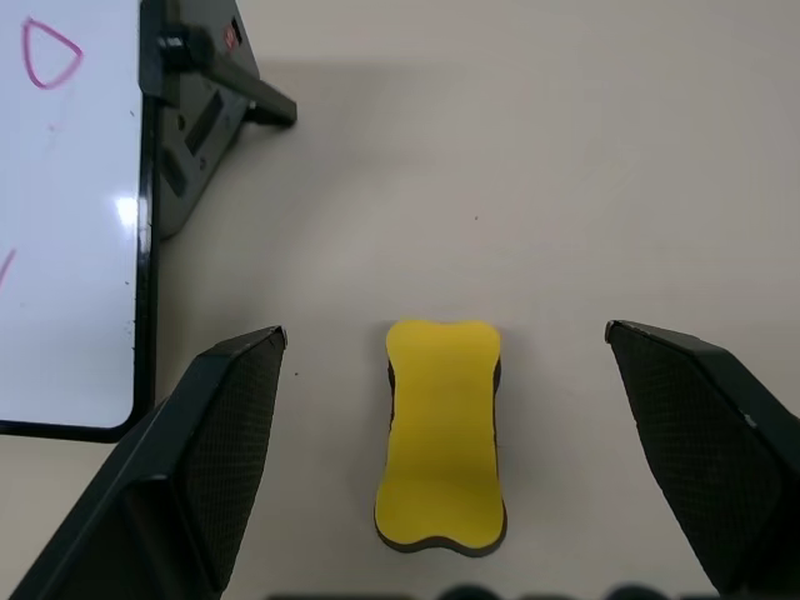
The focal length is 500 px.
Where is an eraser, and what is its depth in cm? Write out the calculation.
Position in the image: (444, 431)
Edge pixels: (440, 547), (445, 323)
Span in the image = √((445 − 440)² + (547 − 323)²) = 224 px
Real span ≈ 7.0 cm
Distance from the camera = focal length × real span / span in the image = 500 × 7.0 / 224 = 15.6 cm
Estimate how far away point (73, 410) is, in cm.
16.0
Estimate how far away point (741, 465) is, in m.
0.064
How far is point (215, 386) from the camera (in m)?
0.070
